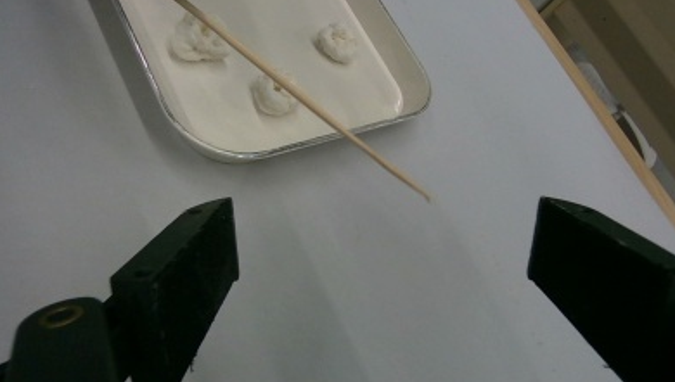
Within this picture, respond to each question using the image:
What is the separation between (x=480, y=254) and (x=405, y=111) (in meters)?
0.092

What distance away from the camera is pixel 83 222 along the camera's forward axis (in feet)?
0.426

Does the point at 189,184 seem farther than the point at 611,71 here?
No

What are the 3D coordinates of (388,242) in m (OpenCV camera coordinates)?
(0.025, 0.025, 0.183)

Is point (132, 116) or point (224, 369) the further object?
point (132, 116)

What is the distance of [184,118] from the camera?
16.0 cm

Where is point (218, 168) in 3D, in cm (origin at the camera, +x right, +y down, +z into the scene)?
(-5.0, -1.0, 16.1)

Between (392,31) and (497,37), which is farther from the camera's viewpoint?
(497,37)

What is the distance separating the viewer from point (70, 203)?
130 millimetres

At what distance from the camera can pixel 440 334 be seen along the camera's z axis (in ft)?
0.568

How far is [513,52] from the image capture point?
0.333 meters

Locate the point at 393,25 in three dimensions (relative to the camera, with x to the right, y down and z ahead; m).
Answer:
(0.035, -0.102, 0.230)

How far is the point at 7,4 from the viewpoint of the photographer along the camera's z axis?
0.151 meters

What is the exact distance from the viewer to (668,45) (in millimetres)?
1209

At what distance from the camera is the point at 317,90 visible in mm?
201

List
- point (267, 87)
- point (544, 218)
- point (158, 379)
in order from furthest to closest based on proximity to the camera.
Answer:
point (267, 87)
point (544, 218)
point (158, 379)

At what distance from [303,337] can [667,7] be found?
1607 millimetres

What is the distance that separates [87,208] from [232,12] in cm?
12.5

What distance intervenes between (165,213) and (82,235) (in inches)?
1.05

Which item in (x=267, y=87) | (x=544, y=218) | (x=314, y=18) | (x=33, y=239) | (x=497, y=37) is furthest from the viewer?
(x=497, y=37)

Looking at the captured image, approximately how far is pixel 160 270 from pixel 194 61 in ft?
0.455

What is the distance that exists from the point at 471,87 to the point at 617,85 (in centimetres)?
146.4

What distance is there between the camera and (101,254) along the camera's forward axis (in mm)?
128
